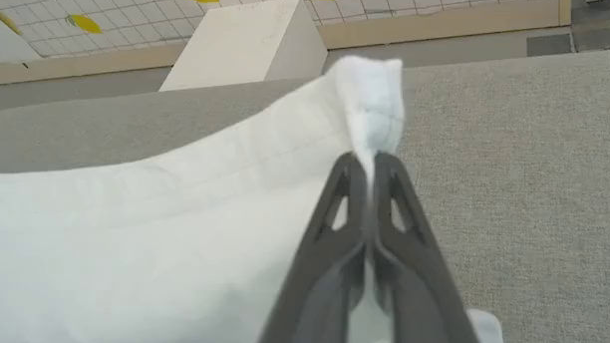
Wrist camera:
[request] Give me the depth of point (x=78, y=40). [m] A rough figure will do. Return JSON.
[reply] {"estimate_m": 1.21}
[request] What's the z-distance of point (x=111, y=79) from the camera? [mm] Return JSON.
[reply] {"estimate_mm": 1286}
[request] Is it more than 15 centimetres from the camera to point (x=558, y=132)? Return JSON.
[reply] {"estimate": true}
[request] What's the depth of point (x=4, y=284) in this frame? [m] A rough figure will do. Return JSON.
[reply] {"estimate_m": 0.19}
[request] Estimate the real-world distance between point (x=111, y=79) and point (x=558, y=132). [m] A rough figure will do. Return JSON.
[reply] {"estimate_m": 1.22}
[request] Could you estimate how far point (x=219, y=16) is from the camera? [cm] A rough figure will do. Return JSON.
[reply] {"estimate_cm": 97}
